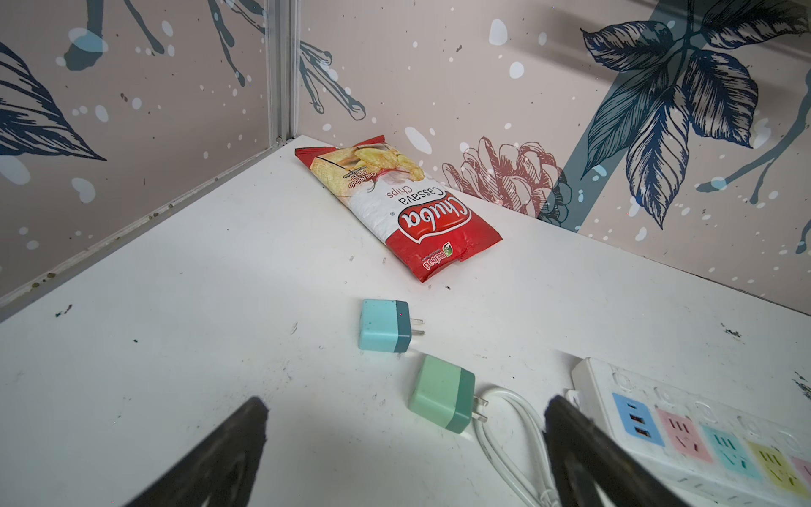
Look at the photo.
**State whether the power strip appears left or right of the gripper.
[A] left
[B] right**
[B] right

**Measured only along the gripper's pointing direction, how far away from the fingertips is the plug @ 387,331?
[A] 64 millimetres
[B] 131 millimetres**
[B] 131 millimetres

**In which direction and by how much should the end effector translate sideways to align with the plug @ 387,331 (millimetres)?**
left by 12 millimetres

**Tell me the along-axis distance from the gripper's tips to the power strip.
[A] 341 millimetres
[B] 162 millimetres
[C] 717 millimetres
[D] 77 millimetres**
[D] 77 millimetres

